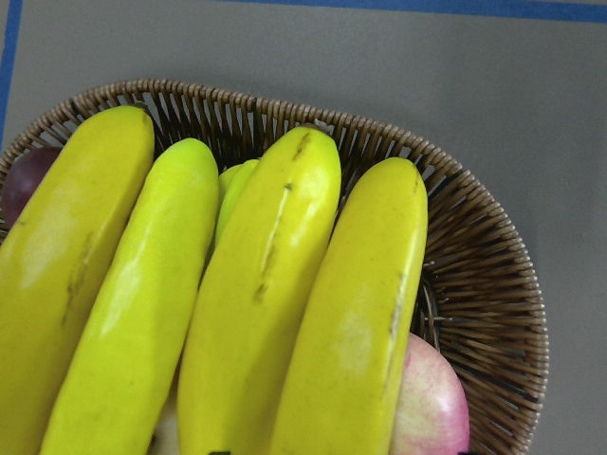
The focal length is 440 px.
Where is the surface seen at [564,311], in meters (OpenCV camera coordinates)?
(0.143, 0.047, 0.240)

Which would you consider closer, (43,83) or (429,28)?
(429,28)

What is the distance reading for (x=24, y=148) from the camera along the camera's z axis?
0.247 metres

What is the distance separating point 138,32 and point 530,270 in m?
0.267

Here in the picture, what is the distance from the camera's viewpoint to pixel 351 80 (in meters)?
0.260

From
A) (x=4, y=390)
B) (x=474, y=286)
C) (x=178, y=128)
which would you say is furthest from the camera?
(x=178, y=128)

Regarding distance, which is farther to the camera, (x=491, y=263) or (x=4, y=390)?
(x=491, y=263)

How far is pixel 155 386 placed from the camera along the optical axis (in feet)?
0.521

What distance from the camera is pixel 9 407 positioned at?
0.154m

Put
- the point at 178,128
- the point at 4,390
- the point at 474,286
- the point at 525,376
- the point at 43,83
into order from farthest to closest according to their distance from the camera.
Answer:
the point at 43,83 → the point at 178,128 → the point at 474,286 → the point at 525,376 → the point at 4,390

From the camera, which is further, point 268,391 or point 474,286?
point 474,286

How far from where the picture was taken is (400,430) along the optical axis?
0.552 ft

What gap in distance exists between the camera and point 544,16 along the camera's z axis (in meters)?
0.244

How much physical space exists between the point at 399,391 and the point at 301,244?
0.071 meters

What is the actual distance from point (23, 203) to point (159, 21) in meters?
0.142

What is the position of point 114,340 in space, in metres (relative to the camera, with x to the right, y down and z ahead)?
(-0.067, 0.041, 0.154)

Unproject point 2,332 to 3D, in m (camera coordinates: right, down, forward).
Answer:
(-0.108, 0.038, 0.156)

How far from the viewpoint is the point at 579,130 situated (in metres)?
0.241

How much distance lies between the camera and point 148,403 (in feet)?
0.515

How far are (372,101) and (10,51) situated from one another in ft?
0.806

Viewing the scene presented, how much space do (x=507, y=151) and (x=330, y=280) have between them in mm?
153

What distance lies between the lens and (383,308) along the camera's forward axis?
0.474 feet
